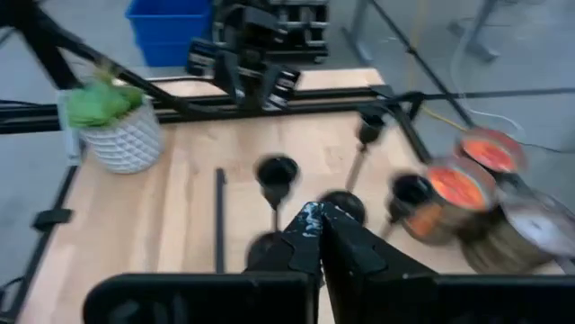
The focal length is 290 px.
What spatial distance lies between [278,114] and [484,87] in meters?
2.279

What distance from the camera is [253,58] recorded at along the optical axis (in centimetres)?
45.6

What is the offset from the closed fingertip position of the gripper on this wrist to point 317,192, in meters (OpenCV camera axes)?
(0.047, 0.039, 0.470)

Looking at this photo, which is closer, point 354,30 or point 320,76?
point 320,76

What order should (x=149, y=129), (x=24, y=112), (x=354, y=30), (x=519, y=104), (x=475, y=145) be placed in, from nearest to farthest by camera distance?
(x=475, y=145)
(x=149, y=129)
(x=24, y=112)
(x=519, y=104)
(x=354, y=30)

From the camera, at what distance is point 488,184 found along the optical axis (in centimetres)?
42.2

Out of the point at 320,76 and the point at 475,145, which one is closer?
the point at 475,145

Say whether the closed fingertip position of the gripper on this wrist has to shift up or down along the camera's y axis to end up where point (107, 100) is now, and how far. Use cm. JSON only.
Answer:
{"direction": "up", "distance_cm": 12.6}

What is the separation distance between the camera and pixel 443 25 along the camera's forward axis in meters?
2.963

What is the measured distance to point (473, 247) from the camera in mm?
471

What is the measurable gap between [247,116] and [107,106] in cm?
29.9

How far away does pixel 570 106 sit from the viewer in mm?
2204

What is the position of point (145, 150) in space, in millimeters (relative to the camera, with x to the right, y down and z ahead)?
(-277, -24, 559)

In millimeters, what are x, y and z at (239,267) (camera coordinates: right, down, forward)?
(-81, 171, 475)

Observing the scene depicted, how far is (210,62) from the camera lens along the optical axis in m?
0.437

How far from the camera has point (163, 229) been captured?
51.0 centimetres

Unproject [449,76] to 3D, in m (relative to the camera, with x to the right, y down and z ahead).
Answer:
(1.320, -0.708, 2.357)

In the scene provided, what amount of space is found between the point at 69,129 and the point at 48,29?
0.187 meters

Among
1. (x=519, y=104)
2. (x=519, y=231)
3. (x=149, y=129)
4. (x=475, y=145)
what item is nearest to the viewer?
(x=519, y=231)

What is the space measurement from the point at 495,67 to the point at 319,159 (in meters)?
2.663

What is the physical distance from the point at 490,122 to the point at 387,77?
79.8cm

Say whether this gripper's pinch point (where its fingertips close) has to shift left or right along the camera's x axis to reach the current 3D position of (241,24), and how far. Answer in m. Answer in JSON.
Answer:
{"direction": "left", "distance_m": 0.084}

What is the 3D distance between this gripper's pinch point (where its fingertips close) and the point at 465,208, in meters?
0.392

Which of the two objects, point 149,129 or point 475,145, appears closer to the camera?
point 475,145

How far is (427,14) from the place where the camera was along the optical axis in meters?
3.118

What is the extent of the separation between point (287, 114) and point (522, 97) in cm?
243.3

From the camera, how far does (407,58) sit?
8.254ft
